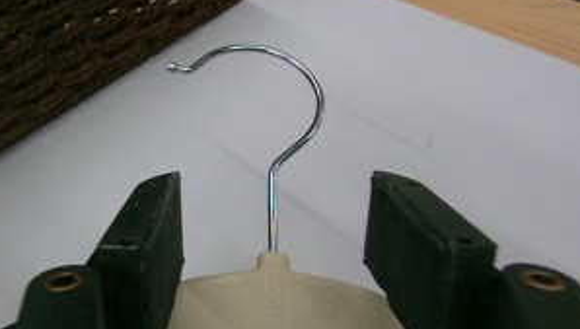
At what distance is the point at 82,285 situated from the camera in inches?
2.45

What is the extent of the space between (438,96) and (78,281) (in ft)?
0.696

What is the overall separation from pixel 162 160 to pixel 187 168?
0.016 m

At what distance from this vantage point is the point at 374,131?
0.221m

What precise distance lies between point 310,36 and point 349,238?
0.476 feet

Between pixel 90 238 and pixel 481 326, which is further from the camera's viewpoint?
pixel 90 238

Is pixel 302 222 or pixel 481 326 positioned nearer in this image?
pixel 481 326

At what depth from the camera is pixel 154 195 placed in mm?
90

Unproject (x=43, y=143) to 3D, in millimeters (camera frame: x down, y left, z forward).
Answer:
(-12, 138, 223)

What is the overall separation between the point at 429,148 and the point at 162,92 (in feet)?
0.493

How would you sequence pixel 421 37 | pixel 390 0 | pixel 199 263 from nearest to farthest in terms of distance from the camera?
pixel 199 263, pixel 421 37, pixel 390 0

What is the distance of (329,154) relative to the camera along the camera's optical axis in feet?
0.698

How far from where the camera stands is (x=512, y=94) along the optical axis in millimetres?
235

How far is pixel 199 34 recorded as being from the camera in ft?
0.917

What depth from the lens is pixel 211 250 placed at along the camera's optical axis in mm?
180

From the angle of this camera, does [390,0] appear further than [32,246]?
Yes

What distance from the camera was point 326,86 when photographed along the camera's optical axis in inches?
9.60

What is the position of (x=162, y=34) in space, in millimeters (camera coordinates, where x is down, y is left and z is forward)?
(-81, 80, 259)

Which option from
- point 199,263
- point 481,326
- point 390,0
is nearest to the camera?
point 481,326

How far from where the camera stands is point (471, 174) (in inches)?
7.99

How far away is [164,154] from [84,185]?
0.142ft

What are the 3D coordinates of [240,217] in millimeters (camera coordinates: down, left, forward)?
(24, 23, 191)
